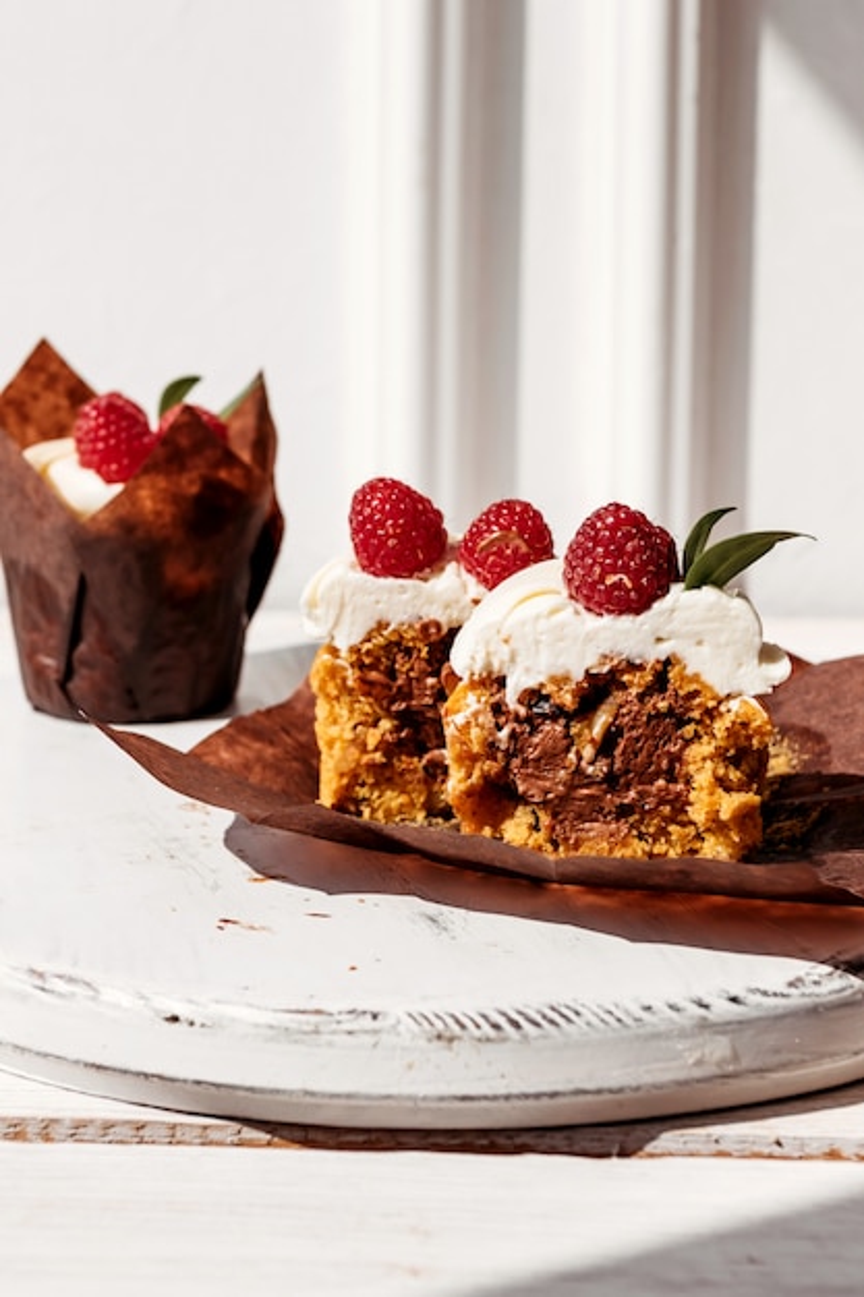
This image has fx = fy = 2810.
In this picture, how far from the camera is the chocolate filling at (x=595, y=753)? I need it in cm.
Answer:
54.1 cm
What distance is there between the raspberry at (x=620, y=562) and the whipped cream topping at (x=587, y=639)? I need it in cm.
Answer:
1.7 cm
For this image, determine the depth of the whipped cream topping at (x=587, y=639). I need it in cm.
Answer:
53.4 cm
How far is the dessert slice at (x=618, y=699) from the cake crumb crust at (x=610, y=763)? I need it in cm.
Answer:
1.3 cm
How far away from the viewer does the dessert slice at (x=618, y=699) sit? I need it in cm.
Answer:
53.8 cm
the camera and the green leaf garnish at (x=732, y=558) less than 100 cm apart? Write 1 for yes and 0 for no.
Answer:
1
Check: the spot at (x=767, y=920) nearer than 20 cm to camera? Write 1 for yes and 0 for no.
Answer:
0
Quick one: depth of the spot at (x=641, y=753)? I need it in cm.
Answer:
54.1 cm
